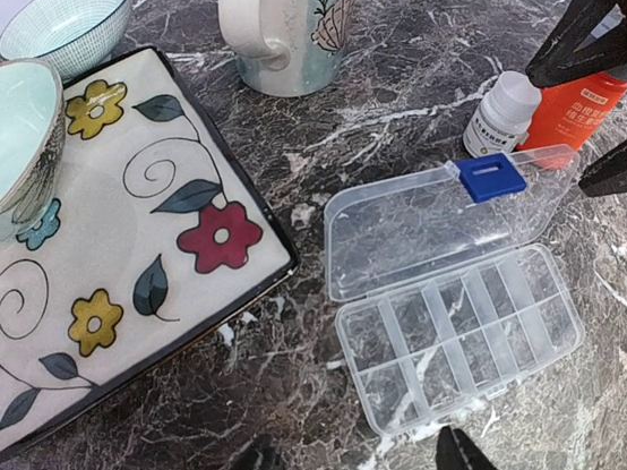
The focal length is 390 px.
<question>Which of these two is farther away from the gripper's fingertips: the floral tray at (156, 239) or the small white bottle at (499, 124)?
Options: the floral tray | the small white bottle</question>
<answer>the small white bottle</answer>
<question>Quick question: the orange bottle at (574, 109) or the blue latch, which is closer to the gripper's fingertips?
Options: the blue latch | the orange bottle</question>
<answer>the blue latch</answer>
